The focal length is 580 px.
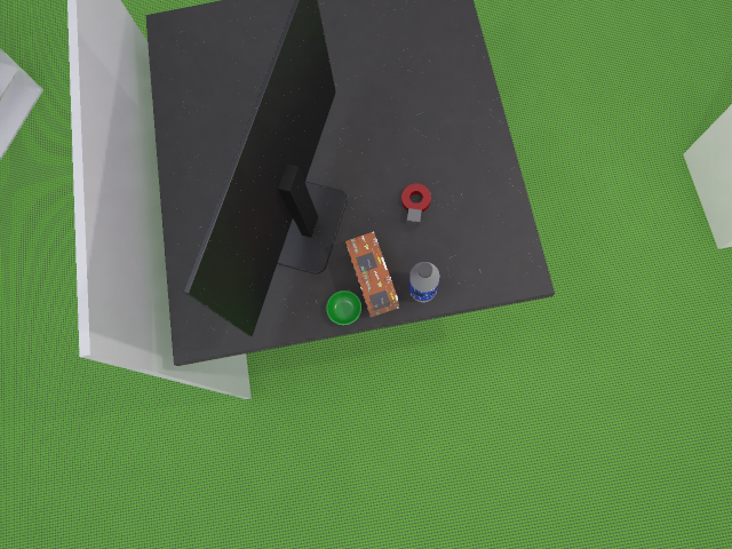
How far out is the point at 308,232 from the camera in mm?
1360

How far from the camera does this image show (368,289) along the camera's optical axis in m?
1.260

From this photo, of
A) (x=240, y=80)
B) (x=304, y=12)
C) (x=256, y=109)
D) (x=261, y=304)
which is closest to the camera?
(x=256, y=109)

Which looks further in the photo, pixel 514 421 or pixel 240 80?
pixel 514 421

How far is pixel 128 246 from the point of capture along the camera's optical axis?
1319 mm

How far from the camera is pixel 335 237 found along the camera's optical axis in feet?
4.577

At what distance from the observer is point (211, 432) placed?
213.9 centimetres

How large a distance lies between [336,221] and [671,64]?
1.862 m

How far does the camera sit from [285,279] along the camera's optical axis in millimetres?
1377

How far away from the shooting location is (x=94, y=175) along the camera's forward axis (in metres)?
1.213

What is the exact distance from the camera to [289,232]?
139.8 centimetres

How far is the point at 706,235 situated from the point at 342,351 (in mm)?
1463

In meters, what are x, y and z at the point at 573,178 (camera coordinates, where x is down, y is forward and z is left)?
(-0.383, 2.319, -0.831)

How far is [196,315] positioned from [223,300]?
393 mm

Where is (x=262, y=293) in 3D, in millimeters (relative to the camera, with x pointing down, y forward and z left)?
(40, 1215, 217)

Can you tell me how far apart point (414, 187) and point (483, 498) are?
47.33 inches

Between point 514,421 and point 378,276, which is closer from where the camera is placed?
point 378,276

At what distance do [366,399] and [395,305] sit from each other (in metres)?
0.917

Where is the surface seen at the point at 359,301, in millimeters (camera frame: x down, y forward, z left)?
(62, 1327, 14)

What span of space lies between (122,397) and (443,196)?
1512 mm

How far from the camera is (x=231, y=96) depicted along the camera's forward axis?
1.526 metres

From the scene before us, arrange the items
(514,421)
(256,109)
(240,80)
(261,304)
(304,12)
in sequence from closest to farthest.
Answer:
(256,109), (304,12), (261,304), (240,80), (514,421)
